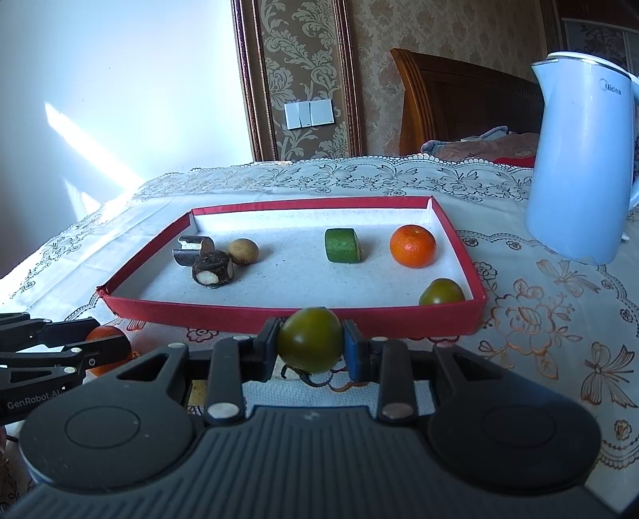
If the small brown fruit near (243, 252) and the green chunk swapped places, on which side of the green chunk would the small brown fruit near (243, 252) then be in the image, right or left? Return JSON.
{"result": "right"}
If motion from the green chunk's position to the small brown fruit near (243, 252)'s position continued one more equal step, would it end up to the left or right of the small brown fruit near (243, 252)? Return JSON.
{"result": "left"}
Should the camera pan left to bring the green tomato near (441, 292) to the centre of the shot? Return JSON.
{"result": "no"}
